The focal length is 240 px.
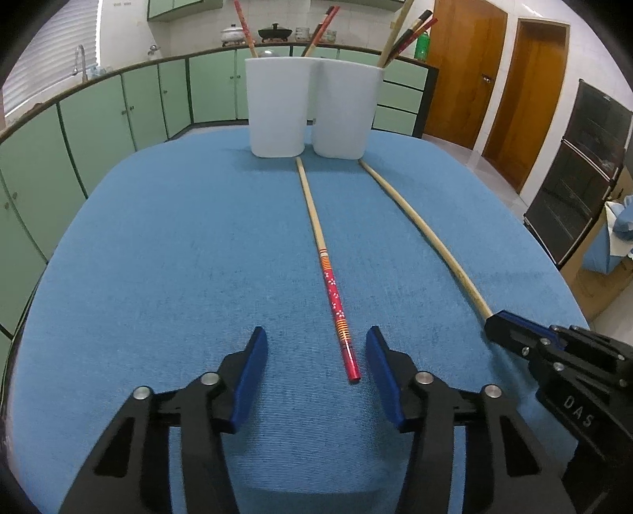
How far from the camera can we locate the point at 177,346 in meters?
0.117

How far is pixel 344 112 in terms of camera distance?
223 millimetres

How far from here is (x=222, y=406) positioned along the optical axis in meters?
0.066

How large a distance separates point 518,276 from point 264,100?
313mm

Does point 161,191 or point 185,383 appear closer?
point 185,383

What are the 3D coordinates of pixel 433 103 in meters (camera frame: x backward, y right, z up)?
(-1.889, 1.239, 1.729)

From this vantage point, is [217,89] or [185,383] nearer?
[185,383]

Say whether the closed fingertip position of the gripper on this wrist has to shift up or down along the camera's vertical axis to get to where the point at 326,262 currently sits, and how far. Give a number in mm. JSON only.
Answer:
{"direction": "up", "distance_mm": 39}

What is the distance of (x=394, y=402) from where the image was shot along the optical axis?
2.81 inches

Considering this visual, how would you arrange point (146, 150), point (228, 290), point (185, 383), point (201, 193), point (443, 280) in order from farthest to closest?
point (146, 150)
point (201, 193)
point (443, 280)
point (228, 290)
point (185, 383)

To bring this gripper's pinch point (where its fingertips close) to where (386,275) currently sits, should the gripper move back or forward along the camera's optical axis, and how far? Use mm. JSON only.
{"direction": "forward", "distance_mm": 33}

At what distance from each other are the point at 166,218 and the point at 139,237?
0.031 metres

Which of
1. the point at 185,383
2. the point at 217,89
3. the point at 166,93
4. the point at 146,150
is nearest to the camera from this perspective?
the point at 185,383

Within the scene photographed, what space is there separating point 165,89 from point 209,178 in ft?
6.281

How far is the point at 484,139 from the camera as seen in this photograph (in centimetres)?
196.7

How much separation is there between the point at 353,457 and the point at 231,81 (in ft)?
7.529

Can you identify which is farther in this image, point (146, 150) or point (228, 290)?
point (146, 150)

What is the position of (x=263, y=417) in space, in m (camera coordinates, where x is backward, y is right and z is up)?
(-0.100, -0.025, -0.072)

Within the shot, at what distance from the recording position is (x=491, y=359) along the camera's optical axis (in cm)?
12.5

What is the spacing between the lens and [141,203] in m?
0.198

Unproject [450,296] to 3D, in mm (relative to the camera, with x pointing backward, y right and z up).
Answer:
(-156, 98, -20)

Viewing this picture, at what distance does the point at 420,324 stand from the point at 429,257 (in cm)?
6.4

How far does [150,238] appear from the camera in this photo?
0.548ft

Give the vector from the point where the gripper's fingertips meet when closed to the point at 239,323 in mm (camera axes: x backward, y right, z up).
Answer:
(-1, -43, 3)

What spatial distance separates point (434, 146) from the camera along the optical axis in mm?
381

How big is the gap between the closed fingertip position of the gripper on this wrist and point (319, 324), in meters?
0.007

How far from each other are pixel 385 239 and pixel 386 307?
0.063 metres
